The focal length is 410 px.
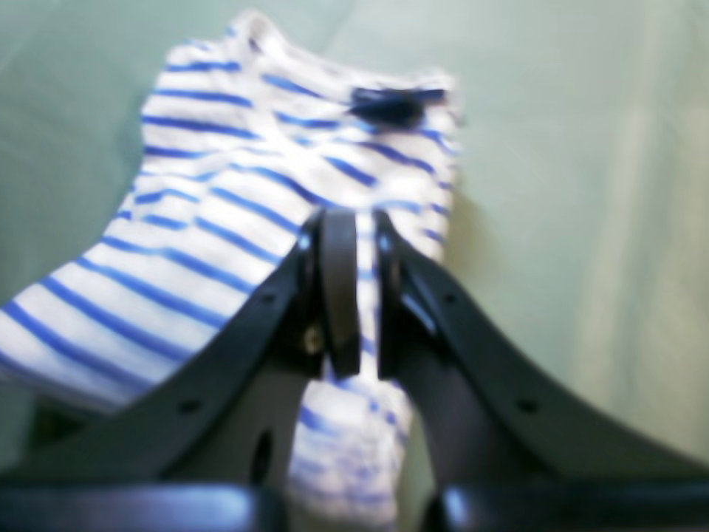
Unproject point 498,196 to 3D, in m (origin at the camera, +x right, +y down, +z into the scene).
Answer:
(0.089, -0.043, 0.250)

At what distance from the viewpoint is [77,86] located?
299mm

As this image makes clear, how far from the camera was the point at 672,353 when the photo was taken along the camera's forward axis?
21.0 cm

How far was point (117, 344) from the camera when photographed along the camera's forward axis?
0.172 metres

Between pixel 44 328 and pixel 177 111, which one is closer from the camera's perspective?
pixel 44 328

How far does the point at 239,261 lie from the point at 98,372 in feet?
0.242

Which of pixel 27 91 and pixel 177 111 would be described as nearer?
pixel 177 111

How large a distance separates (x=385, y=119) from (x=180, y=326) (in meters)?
0.153

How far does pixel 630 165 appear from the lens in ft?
0.834

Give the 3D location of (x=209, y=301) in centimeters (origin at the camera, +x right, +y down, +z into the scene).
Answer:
(-6.5, 1.6, 18.2)

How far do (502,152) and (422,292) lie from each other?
0.212 meters

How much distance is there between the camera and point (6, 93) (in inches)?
11.80

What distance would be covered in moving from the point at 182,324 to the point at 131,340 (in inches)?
0.83

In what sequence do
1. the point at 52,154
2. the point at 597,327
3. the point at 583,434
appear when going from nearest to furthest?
the point at 583,434, the point at 597,327, the point at 52,154

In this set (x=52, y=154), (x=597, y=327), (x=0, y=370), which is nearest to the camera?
(x=0, y=370)

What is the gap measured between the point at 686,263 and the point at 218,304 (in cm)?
25.6

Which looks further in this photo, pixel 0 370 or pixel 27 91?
pixel 27 91

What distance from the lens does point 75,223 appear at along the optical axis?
0.258 m

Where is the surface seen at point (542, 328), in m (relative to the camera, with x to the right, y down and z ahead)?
(0.103, 0.034, 0.219)

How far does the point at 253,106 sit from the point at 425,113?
10.1 centimetres

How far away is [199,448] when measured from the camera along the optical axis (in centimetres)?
5.2

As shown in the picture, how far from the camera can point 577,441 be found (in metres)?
0.050

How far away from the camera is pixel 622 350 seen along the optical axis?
0.695 feet
